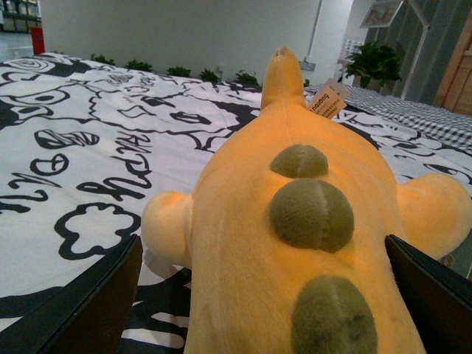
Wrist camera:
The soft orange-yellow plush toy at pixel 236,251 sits 15 millimeters from the gripper's fingertips.
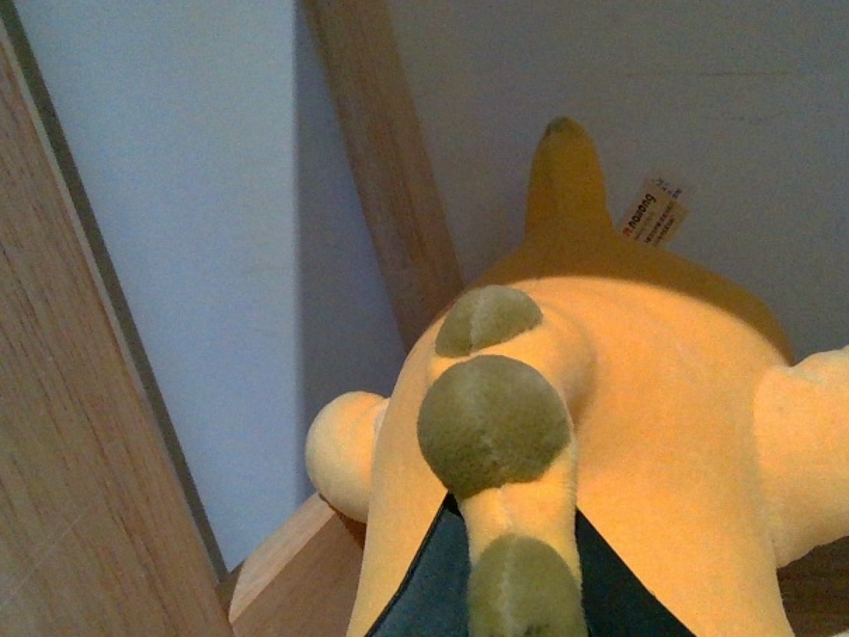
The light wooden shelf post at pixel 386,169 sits 219 millimeters from the gripper's fingertips.
